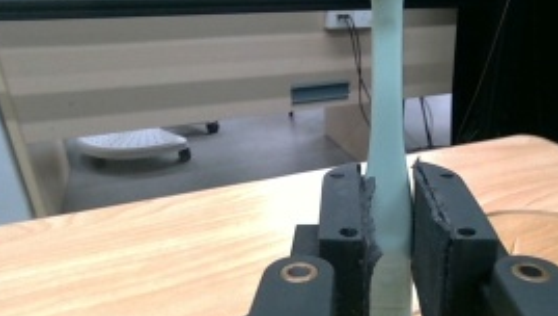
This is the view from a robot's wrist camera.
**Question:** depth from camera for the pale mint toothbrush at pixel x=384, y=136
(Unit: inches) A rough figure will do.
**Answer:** 4in

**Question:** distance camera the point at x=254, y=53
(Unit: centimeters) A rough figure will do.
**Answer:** 150cm

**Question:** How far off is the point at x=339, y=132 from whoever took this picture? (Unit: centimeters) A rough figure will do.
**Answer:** 219cm

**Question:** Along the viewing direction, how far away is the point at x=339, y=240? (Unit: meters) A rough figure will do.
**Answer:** 0.08m

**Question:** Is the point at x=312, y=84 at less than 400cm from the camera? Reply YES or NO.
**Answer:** YES

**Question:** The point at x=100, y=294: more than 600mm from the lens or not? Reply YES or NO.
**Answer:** NO

